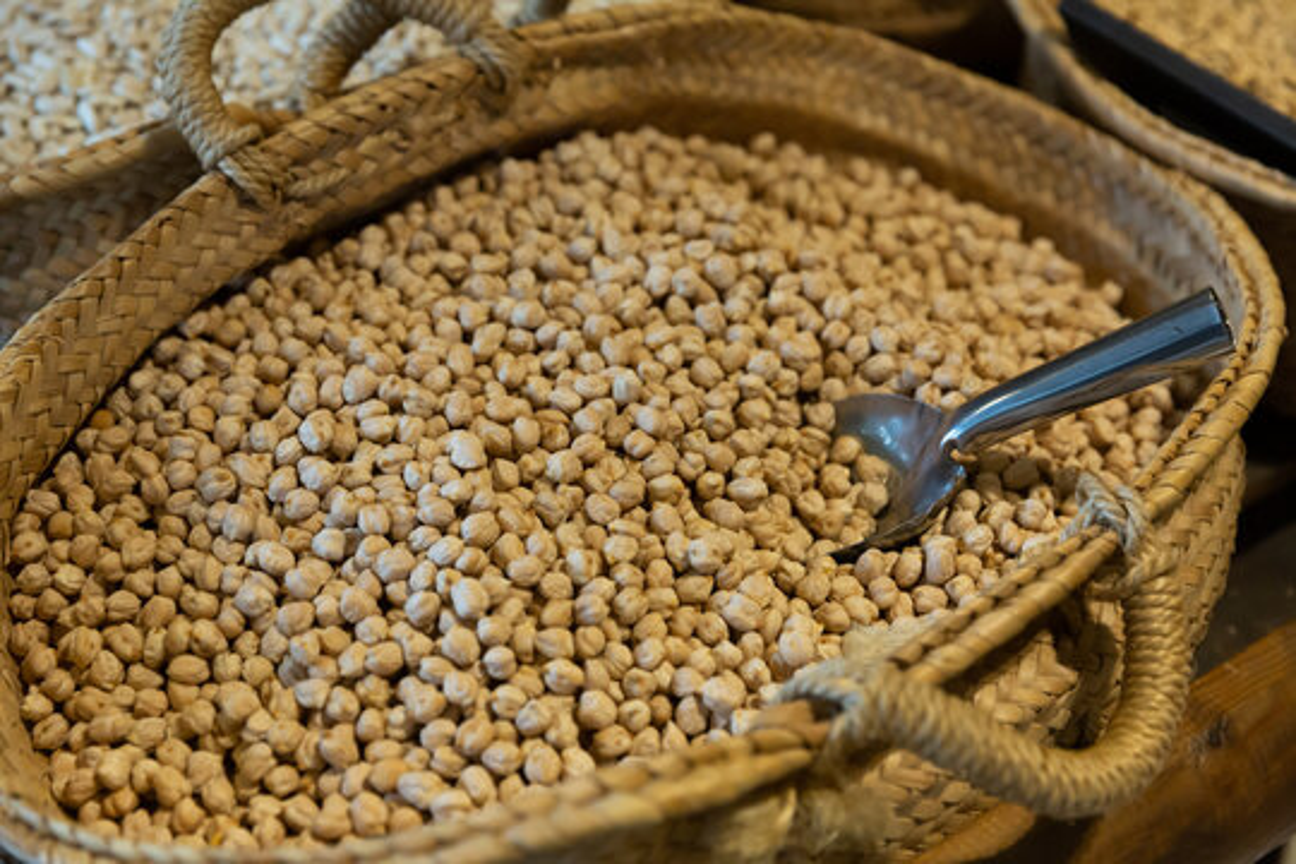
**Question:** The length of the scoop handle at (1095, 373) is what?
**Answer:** 93 mm

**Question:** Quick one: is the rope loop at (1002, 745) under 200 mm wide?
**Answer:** Yep

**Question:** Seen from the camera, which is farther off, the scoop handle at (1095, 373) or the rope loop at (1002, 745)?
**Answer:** The scoop handle

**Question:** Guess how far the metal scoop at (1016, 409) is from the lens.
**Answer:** 579 mm

